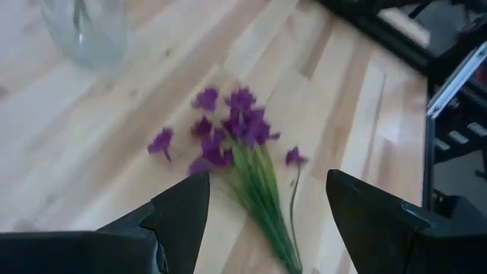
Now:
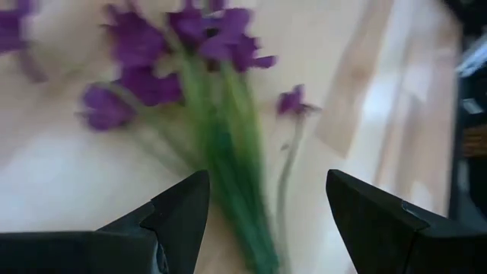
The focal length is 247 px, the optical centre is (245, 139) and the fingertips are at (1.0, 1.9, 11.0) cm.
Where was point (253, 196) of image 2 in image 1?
[275, 211]
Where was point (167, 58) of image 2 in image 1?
[224, 141]
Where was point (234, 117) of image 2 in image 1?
[260, 169]
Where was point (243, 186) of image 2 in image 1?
[269, 207]
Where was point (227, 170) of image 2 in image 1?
[260, 199]
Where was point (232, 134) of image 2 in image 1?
[260, 179]
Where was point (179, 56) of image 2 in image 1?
[229, 141]
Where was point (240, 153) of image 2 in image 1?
[266, 189]
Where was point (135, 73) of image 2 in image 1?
[209, 151]
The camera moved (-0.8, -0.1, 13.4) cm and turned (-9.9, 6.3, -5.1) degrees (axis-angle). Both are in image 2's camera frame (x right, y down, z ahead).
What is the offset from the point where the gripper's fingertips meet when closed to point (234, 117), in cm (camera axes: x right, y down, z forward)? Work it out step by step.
Same point in image 1: (260, 169)
Lens distortion: small, but the parallax is too slight for a reliable depth
Depth ≈ 15.6 cm
Right of the camera = (x − centre x) × depth / focal length = (234 − 245) × 15.6 / 247 = -0.7 cm
Down from the camera = (y − centre y) × depth / focal length = (117 − 139) × 15.6 / 247 = -1.4 cm
From the fingertips = (right, down, depth) − fingertips = (-0.7, -1.4, 15.6) − (1.0, 1.9, 11.0) = (-1.7, -3.3, 4.6) cm
Is that point where the fingertips would close? no
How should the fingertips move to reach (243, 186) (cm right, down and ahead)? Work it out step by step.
Same point in image 1: (269, 207)
Lens distortion: small
Without the rotation = (269, 207) rotated by (9.9, -6.3, 5.1) degrees = (237, 163)
Shift in y = 163 − 186 = -23 px
Pixels from centre = 163 − 139 = 24 px
Depth = (focal length × move down − pixels from centre × move ahead) / shift = (247 × (-0.1) − 24 × 13.4) / (-23) = (-24.7 − 321.6) / (-23) = -346.3 / (-23) = 15.1 cm
Right of the camera = (x − centre x) × depth / focal length = (243 − 245) × 15.1 / 247 = -0.1 cm
Down from the camera = (y − centre y) × depth / focal length = (186 − 139) × 15.1 / 247 = 2.9 cm
From the fingertips = (right, down, depth) − fingertips = (-0.1, 2.9, 15.1) − (1.0, 1.9, 11.0) = (-1.1, 1.0, 4.1) cm
Is that point where the fingertips would close? no
